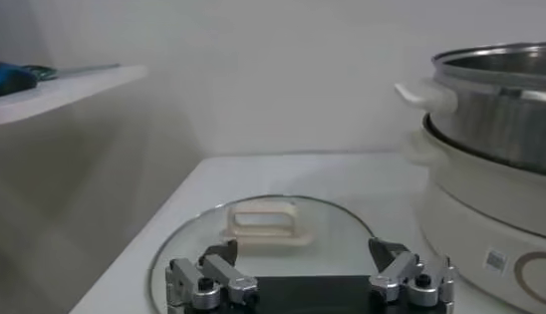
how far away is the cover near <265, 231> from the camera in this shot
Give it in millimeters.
roughly 391 mm
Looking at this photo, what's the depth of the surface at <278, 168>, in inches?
roughly 25.4 in
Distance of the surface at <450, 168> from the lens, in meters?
roughly 0.312 m
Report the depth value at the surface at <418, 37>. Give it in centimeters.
roughly 59.8 cm
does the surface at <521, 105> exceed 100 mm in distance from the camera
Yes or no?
yes
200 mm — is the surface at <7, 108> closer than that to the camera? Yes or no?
no
